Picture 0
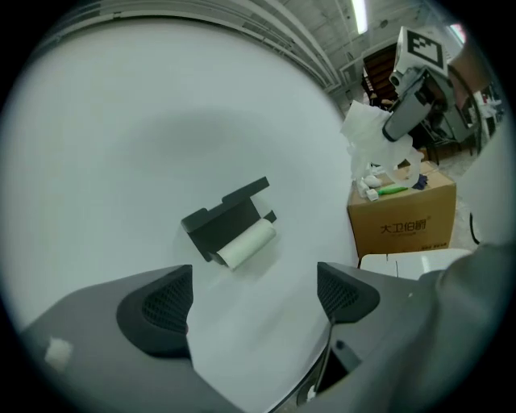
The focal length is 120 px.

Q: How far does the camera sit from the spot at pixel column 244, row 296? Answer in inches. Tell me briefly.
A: About 10.0 inches.
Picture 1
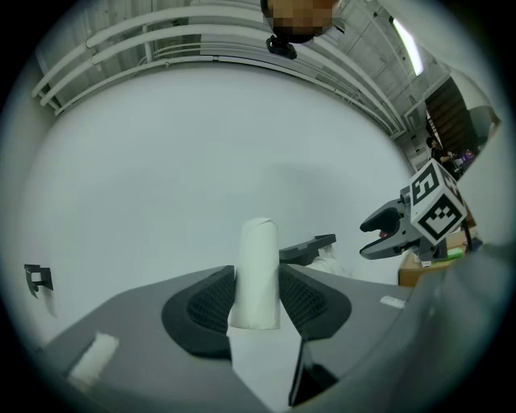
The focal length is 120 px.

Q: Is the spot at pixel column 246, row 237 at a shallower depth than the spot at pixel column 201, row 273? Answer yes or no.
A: No.
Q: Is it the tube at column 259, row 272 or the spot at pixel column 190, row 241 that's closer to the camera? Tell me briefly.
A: The tube at column 259, row 272.
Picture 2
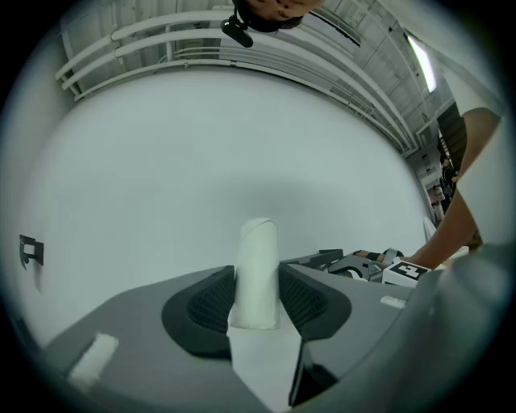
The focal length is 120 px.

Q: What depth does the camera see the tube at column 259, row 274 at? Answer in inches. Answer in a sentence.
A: I'd say 4.2 inches.
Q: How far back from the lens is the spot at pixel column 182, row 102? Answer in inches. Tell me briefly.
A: Around 17.0 inches.
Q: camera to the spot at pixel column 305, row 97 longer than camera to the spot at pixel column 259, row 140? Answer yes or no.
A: Yes.
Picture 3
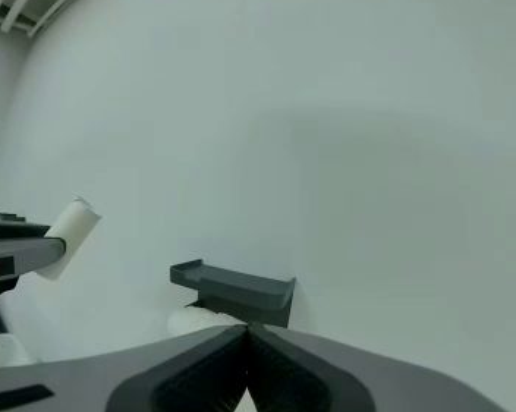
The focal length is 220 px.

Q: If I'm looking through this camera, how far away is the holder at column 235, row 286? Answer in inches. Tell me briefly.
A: Looks like 10.1 inches.
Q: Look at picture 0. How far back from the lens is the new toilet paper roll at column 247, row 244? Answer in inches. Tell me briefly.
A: Depth: 7.6 inches.
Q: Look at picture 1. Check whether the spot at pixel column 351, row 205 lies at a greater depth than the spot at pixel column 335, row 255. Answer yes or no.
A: Yes.
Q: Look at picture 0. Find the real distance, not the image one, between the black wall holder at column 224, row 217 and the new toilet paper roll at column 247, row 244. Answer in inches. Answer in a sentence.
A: They're about 3.8 inches apart.
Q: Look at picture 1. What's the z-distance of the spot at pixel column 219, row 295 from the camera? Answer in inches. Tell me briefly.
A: Roughly 3.2 inches from the viewpoint.
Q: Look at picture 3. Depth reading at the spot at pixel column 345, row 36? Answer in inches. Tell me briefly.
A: Depth: 13.2 inches.
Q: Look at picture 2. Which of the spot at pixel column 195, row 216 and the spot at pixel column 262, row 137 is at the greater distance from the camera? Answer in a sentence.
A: The spot at pixel column 262, row 137 is further away.
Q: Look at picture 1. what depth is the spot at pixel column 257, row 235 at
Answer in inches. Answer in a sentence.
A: It's about 5.0 inches away.
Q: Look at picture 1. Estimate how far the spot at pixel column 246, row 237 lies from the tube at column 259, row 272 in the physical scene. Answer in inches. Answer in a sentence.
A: My estimate is 1.5 inches.
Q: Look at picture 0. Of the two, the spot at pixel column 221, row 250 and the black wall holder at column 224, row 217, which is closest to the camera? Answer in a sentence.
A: The spot at pixel column 221, row 250 is closest.
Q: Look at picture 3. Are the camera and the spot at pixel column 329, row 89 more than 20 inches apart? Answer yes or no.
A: No.
